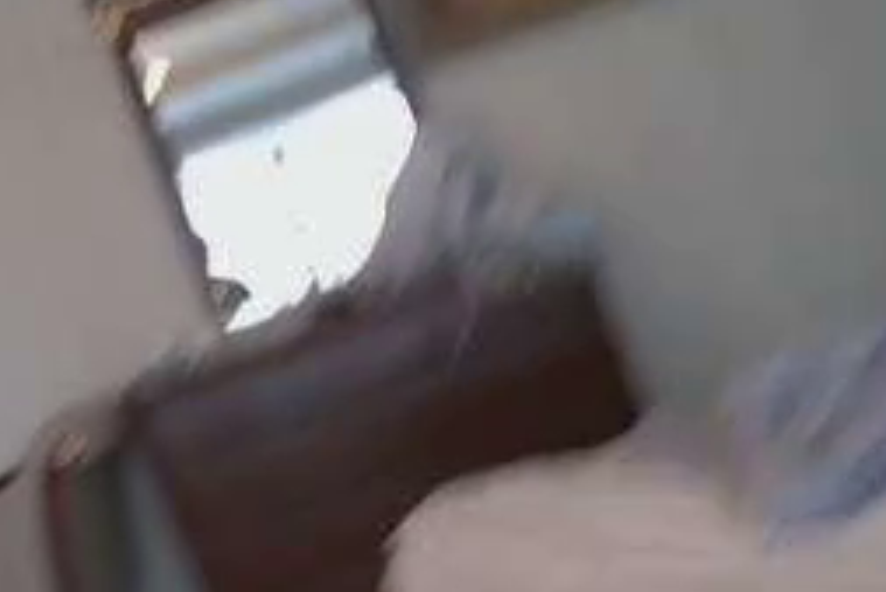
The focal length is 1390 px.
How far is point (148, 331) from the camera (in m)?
3.71
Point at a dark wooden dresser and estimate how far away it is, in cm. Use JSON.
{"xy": [302, 439], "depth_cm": 324.1}
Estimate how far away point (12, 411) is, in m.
3.74
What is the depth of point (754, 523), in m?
1.21
